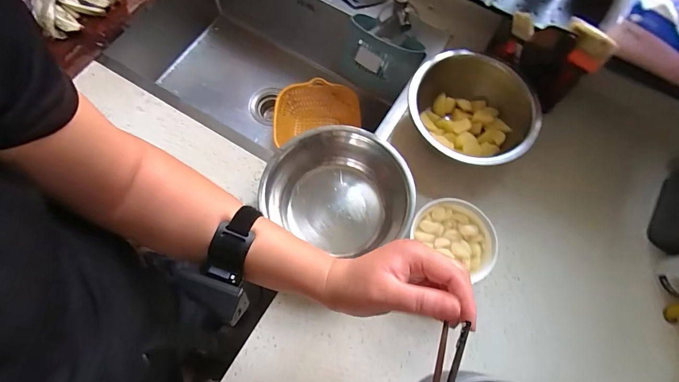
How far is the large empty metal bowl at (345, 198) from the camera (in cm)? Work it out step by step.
Edge pixels: (258, 191), (416, 191)
Real size: about 25.8 cm
Size in pixels = 416 - 258 = 158 px
Focal length: about 360 px
Depth = focal length * real size / size in pixels = 360 * 25.8 / 158 = 58.8 cm
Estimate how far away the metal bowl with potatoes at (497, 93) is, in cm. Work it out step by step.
Edge pixels: (407, 107), (541, 107)
Real size: about 23.5 cm
Size in pixels = 541 - 407 = 134 px
Depth = focal length * real size / size in pixels = 360 * 23.5 / 134 = 63.1 cm
